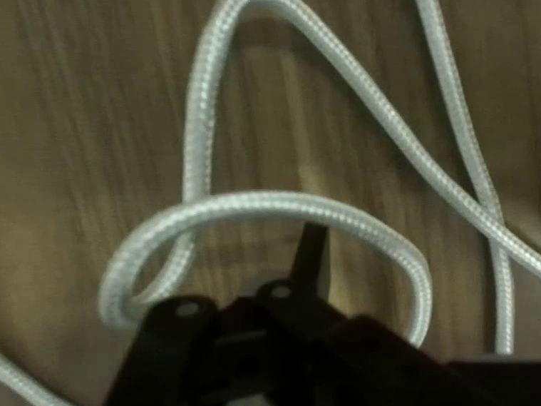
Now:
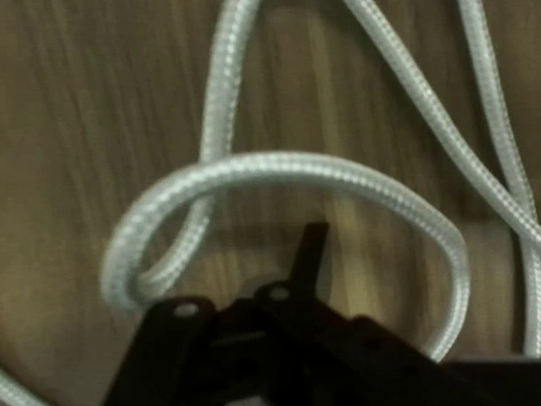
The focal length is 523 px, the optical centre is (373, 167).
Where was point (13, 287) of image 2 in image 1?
[22, 289]
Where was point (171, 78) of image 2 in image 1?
[159, 104]
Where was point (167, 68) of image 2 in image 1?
[155, 96]
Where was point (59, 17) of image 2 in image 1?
[59, 51]
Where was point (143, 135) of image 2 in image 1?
[135, 155]
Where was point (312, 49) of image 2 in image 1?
[285, 79]
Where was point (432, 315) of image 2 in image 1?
[398, 317]
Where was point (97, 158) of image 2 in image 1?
[94, 175]
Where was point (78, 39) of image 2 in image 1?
[76, 70]
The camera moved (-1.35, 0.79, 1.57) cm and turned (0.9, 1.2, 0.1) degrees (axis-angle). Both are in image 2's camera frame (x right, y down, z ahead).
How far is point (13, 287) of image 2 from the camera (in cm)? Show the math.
Same point in image 1: (22, 289)
Lens distortion: small
Corrected for the turn = (22, 289) rotated by (-0.9, -1.2, -0.1) degrees = (5, 300)
Shift in y = 300 - 287 = 13 px
Pixels from centre = 300 - 167 = 133 px
Depth = (focal length * move down - pixels from centre * move ahead) / shift = (523 * 0.79 - 133 * 1.57) / 13 = (413.17 - 208.81) / 13 = 204.36 / 13 = 15.7 cm
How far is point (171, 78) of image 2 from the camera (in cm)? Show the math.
Same point in image 1: (159, 104)
Lens distortion: small
Corrected for the turn = (159, 104) rotated by (-0.9, -1.2, -0.1) degrees = (146, 112)
Shift in y = 112 - 78 = 34 px
Pixels from centre = 112 - 167 = -55 px
Depth = (focal length * move down - pixels from centre * move ahead) / shift = (523 * 0.79 - (-55) * 1.57) / 34 = (413.17 - (-86.35)) / 34 = 499.52 / 34 = 14.7 cm
